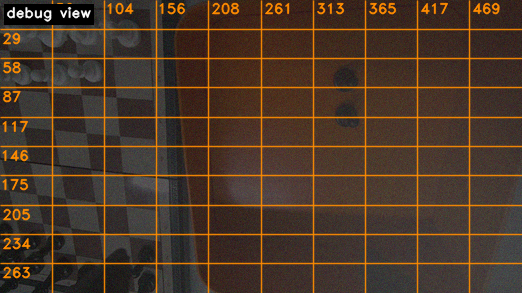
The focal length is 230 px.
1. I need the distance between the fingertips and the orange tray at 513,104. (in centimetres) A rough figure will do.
16 cm
